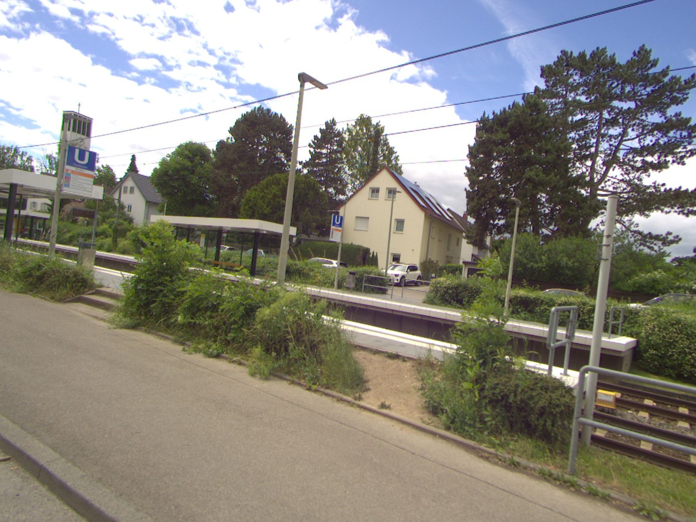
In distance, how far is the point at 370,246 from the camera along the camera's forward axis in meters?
39.0

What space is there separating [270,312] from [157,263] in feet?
9.67

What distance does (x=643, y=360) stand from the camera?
12634 millimetres

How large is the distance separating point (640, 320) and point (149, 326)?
45.3 feet

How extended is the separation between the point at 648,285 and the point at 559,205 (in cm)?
1198

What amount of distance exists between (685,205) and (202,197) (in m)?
46.9

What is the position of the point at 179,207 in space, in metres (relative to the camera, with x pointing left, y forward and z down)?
(19.42, 50.90, -5.91)

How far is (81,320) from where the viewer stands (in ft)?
25.7

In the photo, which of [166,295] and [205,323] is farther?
[166,295]

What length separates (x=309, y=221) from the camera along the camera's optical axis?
37.6m

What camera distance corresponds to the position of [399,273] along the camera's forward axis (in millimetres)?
31468

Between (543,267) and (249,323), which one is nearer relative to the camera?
(249,323)

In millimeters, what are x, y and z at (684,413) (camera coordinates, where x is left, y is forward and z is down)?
(-6650, 8045, 2899)

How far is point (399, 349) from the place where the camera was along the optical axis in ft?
20.6

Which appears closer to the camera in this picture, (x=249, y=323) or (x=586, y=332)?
(x=249, y=323)

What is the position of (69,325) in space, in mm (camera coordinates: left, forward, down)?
(4470, 7168, 1006)

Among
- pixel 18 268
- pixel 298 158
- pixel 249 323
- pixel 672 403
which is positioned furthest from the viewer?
pixel 18 268

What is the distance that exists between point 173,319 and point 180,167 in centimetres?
4638

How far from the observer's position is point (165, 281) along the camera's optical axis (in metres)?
7.61

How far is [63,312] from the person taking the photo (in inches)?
333

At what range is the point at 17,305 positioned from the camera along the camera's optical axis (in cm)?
841

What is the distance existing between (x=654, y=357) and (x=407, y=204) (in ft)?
87.7

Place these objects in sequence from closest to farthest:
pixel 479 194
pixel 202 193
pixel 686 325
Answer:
1. pixel 686 325
2. pixel 479 194
3. pixel 202 193
